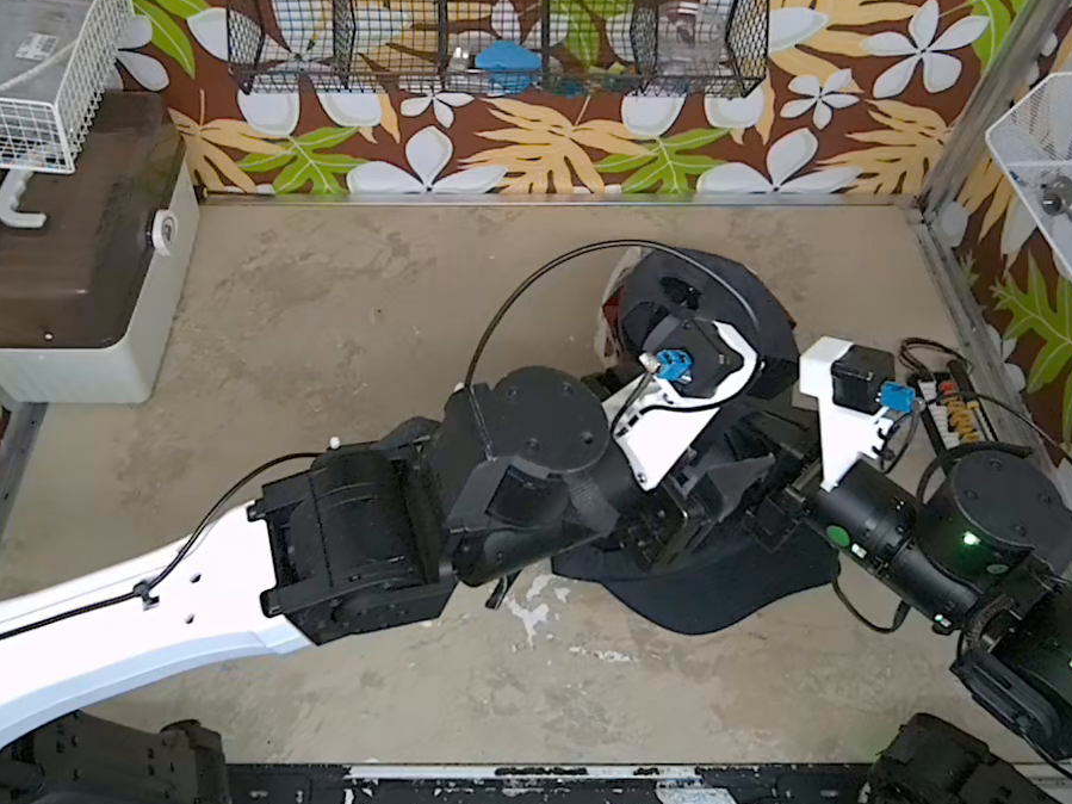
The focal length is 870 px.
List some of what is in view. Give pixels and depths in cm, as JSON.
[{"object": "white box with brown lid", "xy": [54, 285], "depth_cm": 93.6}]
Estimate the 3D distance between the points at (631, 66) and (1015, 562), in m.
0.656
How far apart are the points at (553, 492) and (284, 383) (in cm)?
71.0
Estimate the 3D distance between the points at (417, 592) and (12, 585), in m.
0.679
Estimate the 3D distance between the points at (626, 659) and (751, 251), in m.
0.575
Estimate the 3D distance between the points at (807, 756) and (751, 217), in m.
0.680
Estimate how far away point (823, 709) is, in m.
0.823
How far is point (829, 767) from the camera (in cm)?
79.3
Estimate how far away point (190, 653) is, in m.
0.407
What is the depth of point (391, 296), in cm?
113.6
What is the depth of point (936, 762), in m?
0.671
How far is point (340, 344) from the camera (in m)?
1.081
